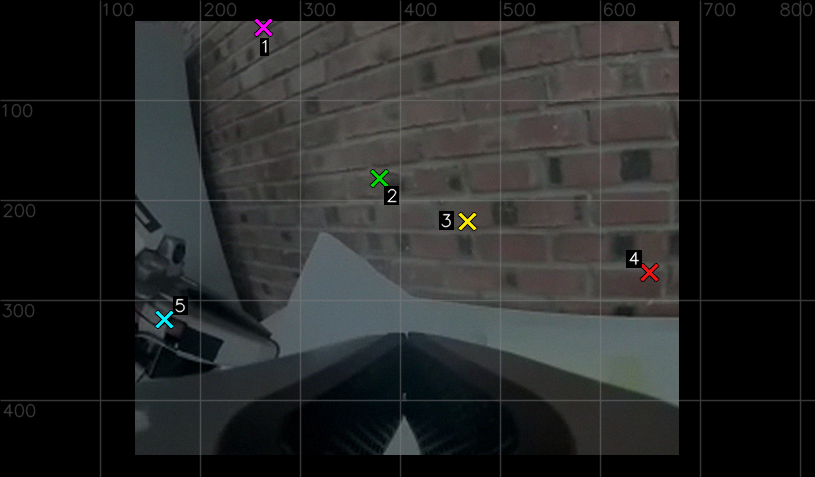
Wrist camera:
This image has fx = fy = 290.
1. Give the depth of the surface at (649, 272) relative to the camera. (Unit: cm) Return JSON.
{"answer_cm": 36.1}
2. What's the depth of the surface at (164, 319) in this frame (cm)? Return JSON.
{"answer_cm": 17.2}
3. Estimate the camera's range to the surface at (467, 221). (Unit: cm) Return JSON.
{"answer_cm": 47.0}
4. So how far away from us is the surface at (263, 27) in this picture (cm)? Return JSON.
{"answer_cm": 52.2}
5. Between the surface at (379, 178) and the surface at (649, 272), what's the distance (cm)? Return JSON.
{"answer_cm": 46.5}
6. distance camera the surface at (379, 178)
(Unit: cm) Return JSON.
{"answer_cm": 52.0}
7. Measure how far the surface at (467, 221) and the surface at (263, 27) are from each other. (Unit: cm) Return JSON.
{"answer_cm": 61.5}
